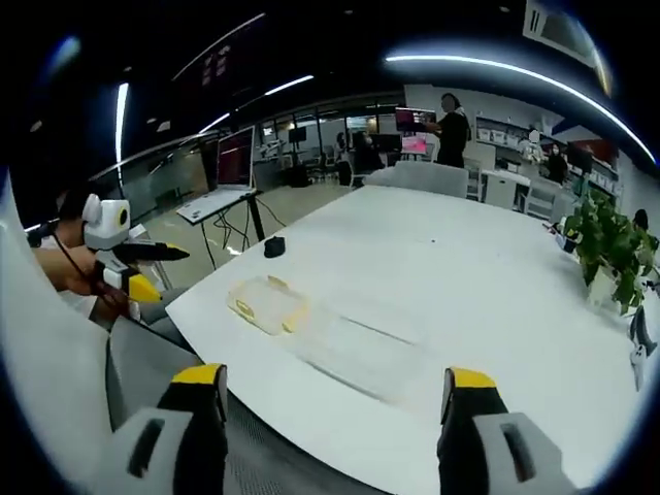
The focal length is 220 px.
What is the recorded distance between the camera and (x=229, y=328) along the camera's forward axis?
1.227 feet

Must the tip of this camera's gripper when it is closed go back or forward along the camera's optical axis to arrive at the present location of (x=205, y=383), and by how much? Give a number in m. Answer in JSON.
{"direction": "back", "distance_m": 0.052}

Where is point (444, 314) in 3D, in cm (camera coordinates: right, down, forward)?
(21.3, 9.9, 35.7)

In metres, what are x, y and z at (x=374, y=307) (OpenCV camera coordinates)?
(0.083, 0.088, 0.396)

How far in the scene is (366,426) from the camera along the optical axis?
0.693 feet

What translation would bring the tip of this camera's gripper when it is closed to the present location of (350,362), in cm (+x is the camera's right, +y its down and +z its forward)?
(1.8, 9.7, 17.3)

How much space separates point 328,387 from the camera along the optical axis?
0.268m

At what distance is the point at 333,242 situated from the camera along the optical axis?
2.095 ft

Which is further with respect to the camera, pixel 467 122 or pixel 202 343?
pixel 467 122

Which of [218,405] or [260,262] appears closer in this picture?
[218,405]

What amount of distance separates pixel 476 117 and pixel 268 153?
4.828 metres

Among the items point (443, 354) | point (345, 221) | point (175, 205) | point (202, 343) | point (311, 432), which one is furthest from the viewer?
point (175, 205)

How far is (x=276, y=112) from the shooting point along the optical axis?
14.897 ft

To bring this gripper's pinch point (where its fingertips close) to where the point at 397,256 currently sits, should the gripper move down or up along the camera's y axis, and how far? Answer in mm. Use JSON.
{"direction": "up", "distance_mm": 67}

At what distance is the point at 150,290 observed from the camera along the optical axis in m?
0.197

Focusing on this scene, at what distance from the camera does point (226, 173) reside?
809 millimetres

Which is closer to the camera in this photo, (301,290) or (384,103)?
(301,290)

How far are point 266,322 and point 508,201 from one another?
296.1 cm

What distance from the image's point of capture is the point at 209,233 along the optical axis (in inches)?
108.23

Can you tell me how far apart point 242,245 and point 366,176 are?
1659mm

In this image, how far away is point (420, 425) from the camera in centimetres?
19.9

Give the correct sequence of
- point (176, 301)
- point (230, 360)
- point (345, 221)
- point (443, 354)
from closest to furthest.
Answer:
point (443, 354)
point (230, 360)
point (176, 301)
point (345, 221)

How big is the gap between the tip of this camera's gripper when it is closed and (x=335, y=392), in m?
0.182

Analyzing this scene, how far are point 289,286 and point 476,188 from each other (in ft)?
8.599

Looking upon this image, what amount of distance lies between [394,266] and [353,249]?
0.445ft

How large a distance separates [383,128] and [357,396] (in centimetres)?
505.9

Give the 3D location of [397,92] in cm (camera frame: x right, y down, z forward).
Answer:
(145.3, -366.1, 350.0)
